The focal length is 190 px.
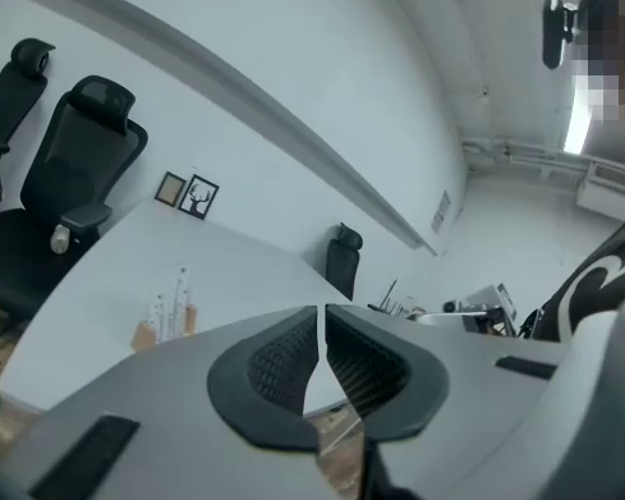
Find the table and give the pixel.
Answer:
(79, 292)

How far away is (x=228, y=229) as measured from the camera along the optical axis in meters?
1.008

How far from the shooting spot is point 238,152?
88.6 centimetres

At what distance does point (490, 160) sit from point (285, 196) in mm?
2878

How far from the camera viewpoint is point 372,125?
1087 millimetres

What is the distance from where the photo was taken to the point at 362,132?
3.494 ft

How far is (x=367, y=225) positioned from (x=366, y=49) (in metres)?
1.359

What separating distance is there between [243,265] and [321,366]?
0.448m

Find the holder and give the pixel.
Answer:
(145, 336)

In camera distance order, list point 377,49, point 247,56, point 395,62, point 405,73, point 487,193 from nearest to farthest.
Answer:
1. point 247,56
2. point 377,49
3. point 395,62
4. point 405,73
5. point 487,193

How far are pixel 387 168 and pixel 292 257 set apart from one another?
97.1cm

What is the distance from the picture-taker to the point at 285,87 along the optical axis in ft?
2.393

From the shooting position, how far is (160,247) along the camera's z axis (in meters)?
0.475

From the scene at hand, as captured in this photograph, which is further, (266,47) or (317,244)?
(317,244)

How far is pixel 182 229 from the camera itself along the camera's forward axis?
668mm

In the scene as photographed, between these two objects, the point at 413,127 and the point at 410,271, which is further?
the point at 410,271

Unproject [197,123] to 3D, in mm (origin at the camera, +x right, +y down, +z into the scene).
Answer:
(-561, -582, 723)

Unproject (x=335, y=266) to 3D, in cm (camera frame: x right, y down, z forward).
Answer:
(15.9, 11.8, 134.4)

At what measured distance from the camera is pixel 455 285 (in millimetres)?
2358
